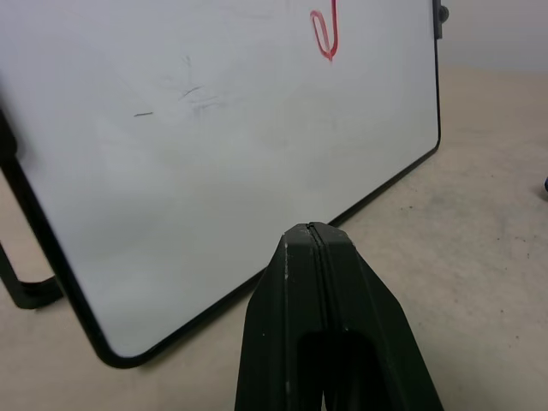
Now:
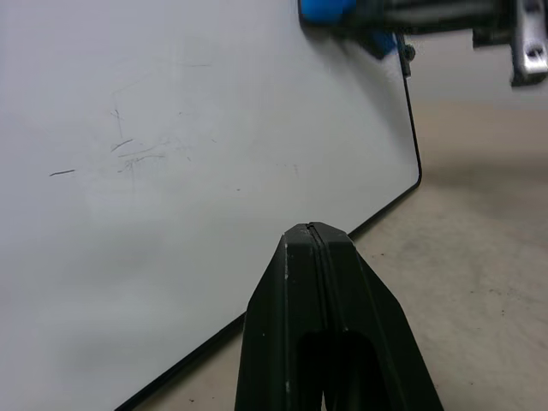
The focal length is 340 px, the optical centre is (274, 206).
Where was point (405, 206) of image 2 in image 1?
[429, 165]
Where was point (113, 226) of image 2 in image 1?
[184, 167]
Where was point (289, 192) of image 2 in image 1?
[329, 144]
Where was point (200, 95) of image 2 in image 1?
[255, 47]
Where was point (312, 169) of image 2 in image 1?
[349, 124]
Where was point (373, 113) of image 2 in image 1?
[404, 71]
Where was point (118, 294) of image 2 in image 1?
[188, 229]
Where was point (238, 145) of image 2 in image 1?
[287, 96]
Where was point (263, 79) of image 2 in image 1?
[308, 33]
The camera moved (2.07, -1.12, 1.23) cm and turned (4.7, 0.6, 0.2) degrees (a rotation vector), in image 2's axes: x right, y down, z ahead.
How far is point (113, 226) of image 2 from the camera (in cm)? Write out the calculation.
In image 1: (184, 167)
Lens distortion: small
Corrected for the turn = (184, 167) rotated by (-4.7, -0.6, -0.2) degrees = (181, 195)
Parallax in x = 181 − 113 = 68 px
Pixels from centre = 181 − 274 = -93 px
Depth = (focal length × move right − pixels from centre × move ahead) ÷ parallax = (340 × 2.07 − (-93) × 1.23) ÷ 68 = (703.8 − (-114.39)) ÷ 68 = 818.19 ÷ 68 = 12.0 cm
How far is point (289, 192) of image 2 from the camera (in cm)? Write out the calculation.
In image 1: (329, 144)
Lens distortion: small
Corrected for the turn = (329, 144) rotated by (-4.7, -0.6, -0.2) degrees = (325, 172)
Parallax in x = 325 − 289 = 36 px
Pixels from centre = 325 − 274 = 51 px
Depth = (focal length × move right − pixels from centre × move ahead) ÷ parallax = (340 × 2.07 − 51 × 1.23) ÷ 36 = (703.8 − 62.73) ÷ 36 = 641.07 ÷ 36 = 17.8 cm
